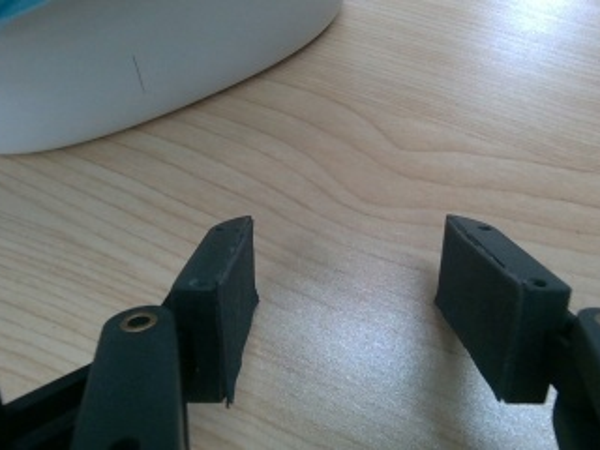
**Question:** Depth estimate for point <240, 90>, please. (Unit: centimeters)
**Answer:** about 15.0cm

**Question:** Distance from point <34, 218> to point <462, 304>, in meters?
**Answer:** about 0.124m

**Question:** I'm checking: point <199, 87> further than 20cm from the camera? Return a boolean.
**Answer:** false

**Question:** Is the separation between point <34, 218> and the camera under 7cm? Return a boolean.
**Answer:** false

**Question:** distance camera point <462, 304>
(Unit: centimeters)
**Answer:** about 8.1cm

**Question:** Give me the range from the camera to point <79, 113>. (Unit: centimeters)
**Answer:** about 12.6cm

